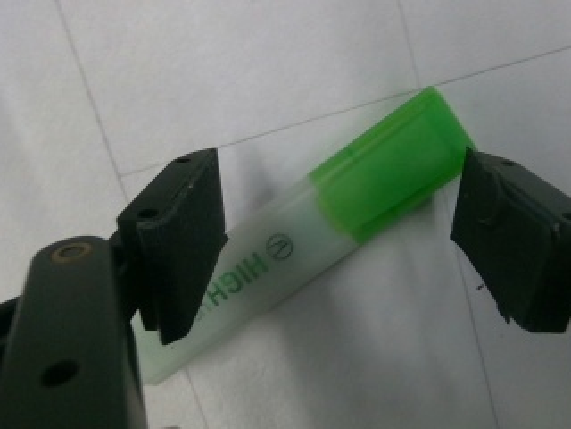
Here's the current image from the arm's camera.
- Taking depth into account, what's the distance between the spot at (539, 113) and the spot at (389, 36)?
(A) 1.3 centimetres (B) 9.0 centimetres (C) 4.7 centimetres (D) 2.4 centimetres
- (C) 4.7 centimetres
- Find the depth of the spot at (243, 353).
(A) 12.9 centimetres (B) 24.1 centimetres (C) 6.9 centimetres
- (A) 12.9 centimetres
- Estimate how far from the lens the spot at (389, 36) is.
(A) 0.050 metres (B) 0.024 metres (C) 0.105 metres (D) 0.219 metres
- (C) 0.105 metres
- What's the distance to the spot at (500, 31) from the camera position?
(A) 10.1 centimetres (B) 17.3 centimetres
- (A) 10.1 centimetres
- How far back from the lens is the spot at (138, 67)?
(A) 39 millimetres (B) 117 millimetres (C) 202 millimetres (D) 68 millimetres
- (B) 117 millimetres
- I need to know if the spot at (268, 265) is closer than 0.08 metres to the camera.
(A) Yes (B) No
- (B) No
